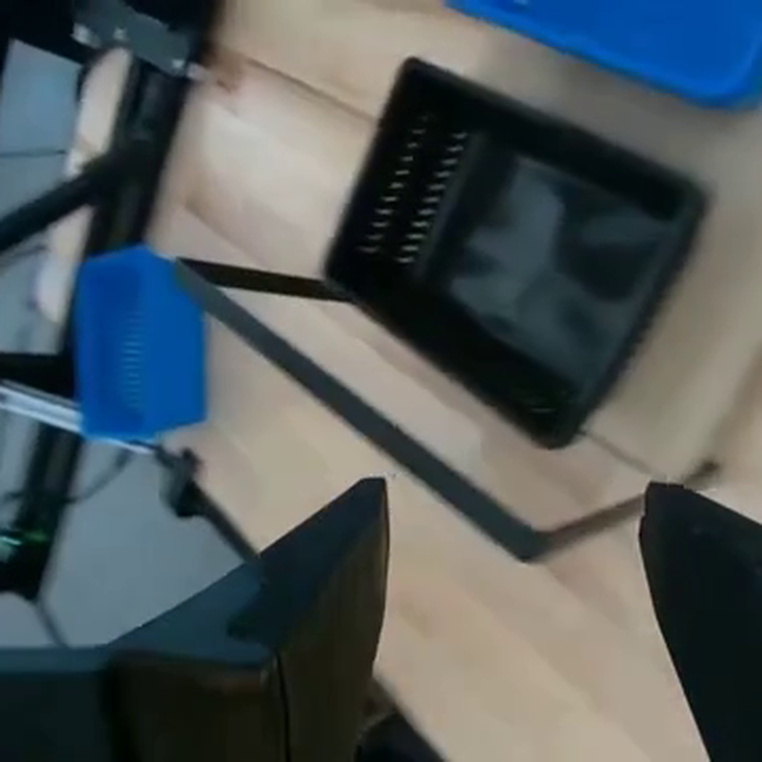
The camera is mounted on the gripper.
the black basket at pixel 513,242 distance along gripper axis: 26 cm
